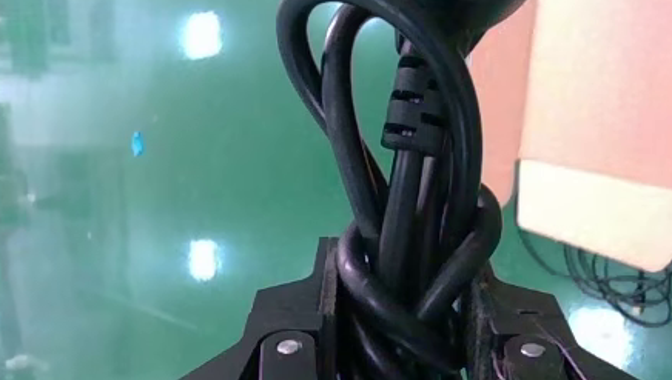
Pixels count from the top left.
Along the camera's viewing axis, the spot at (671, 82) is 33.0 cm out.
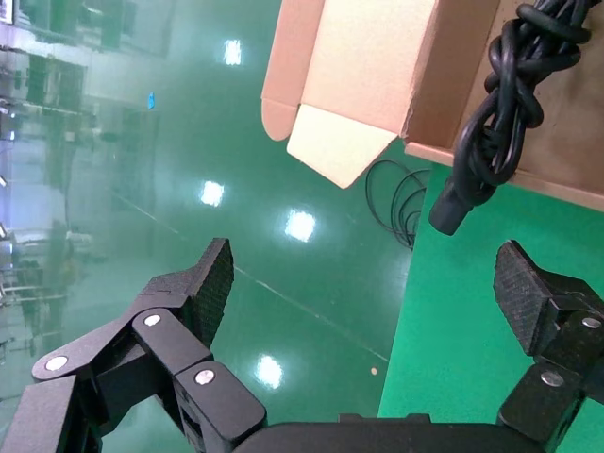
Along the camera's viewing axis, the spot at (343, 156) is 26.1 cm out.
